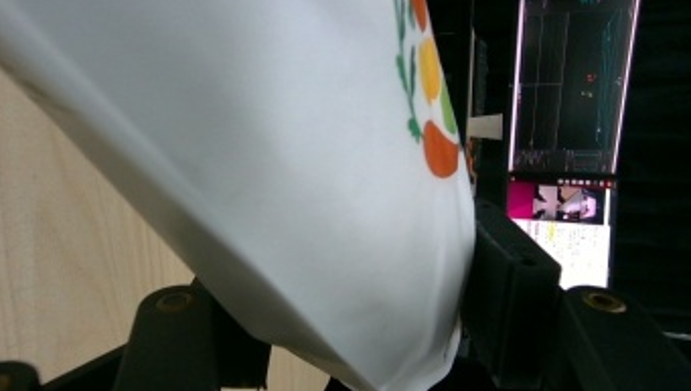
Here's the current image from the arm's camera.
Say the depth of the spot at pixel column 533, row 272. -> 7.5 cm
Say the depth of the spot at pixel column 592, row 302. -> 7.1 cm
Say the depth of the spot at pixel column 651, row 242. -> 207.9 cm
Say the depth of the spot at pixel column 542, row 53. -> 187.8 cm
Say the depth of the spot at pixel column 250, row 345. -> 7.5 cm
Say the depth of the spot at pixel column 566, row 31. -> 183.2 cm
